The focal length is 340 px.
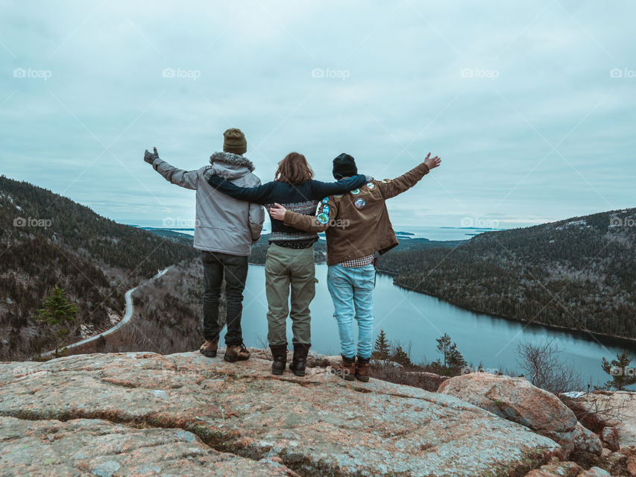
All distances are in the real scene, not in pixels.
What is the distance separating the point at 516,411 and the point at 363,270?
2.94 meters

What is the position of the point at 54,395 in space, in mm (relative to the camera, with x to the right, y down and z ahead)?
(-2454, 1458, 3146)

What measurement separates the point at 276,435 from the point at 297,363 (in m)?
1.40

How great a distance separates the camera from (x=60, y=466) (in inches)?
83.4

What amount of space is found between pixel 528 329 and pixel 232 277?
249ft

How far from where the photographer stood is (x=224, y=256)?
4118mm

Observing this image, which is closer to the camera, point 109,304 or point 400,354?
point 400,354

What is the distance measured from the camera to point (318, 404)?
353 centimetres

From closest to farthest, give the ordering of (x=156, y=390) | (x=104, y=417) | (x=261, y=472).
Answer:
(x=261, y=472) < (x=104, y=417) < (x=156, y=390)

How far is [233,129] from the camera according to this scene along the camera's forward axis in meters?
4.25

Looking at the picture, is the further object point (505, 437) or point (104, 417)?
point (505, 437)

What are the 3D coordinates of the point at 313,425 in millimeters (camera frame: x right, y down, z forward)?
(-42, 1712, 3106)

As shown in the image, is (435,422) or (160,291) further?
(160,291)

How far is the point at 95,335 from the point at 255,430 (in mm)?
30204

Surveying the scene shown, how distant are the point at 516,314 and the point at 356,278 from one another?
277ft

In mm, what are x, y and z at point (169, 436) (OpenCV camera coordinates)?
(-1164, 1550, 2657)

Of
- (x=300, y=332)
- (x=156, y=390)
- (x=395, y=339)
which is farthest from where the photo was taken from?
(x=395, y=339)

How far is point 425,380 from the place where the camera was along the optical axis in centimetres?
1113

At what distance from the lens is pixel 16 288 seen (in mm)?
28599

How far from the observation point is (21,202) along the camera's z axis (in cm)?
6367

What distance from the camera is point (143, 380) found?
3.64 metres

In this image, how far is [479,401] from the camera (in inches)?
194

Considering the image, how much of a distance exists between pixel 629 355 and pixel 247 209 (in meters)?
67.7
